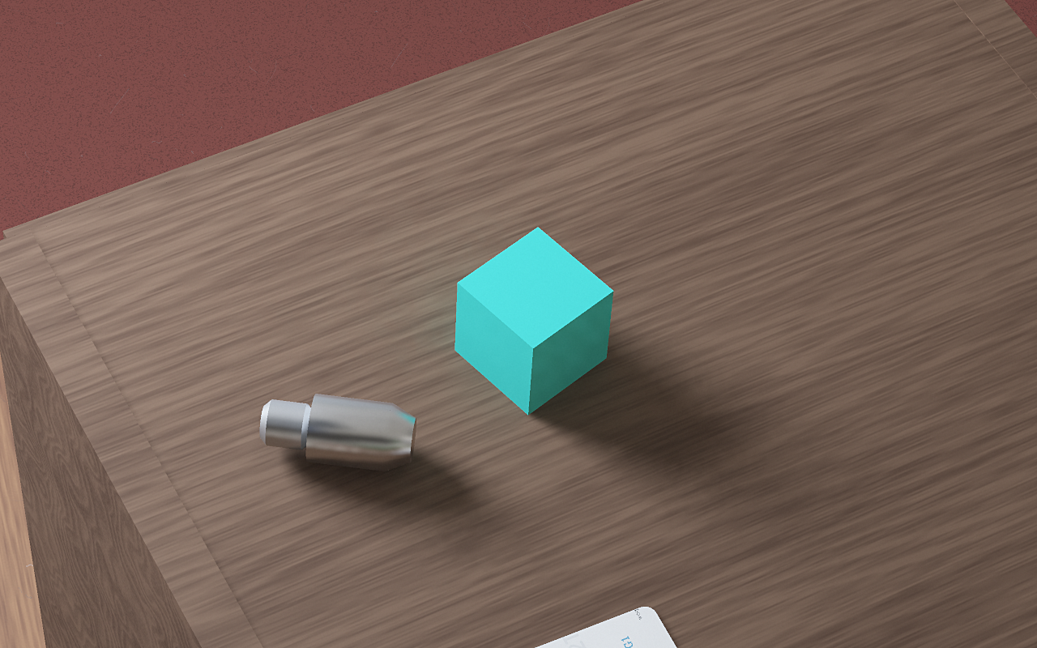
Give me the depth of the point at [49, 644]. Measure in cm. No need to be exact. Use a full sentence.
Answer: The point at [49, 644] appears at a camera distance of 106 cm.
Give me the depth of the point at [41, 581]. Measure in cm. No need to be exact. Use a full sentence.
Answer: The point at [41, 581] appears at a camera distance of 102 cm.
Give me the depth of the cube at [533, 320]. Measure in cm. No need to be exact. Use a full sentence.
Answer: The cube at [533, 320] appears at a camera distance of 84 cm.
